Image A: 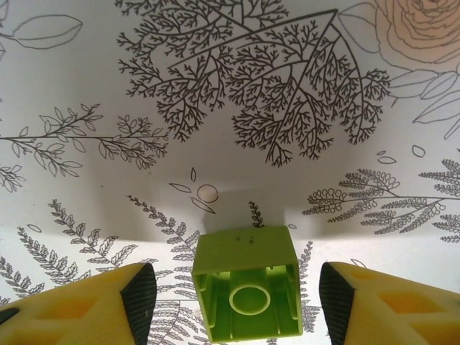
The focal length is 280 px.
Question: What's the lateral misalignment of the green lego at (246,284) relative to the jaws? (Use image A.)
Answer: Right 0.3 cm

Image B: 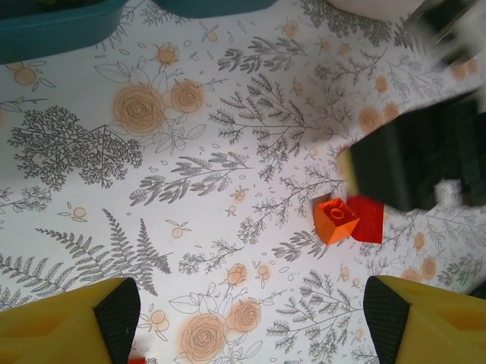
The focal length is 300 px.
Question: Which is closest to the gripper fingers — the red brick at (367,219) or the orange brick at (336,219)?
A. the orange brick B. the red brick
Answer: A.

